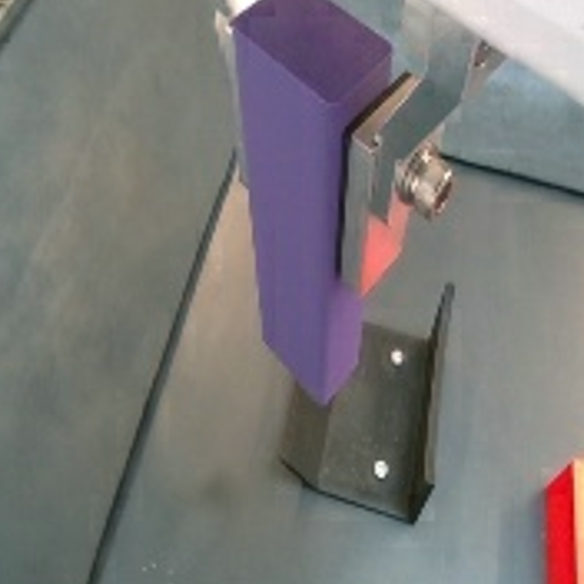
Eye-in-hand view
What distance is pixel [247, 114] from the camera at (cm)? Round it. About 13 cm
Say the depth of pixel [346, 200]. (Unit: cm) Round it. About 13 cm
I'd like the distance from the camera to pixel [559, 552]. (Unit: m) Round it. About 0.36 m
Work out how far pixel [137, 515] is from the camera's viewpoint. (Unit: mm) About 396 mm
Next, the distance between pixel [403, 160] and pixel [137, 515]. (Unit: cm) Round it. About 35 cm
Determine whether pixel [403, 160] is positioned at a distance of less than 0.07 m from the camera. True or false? False
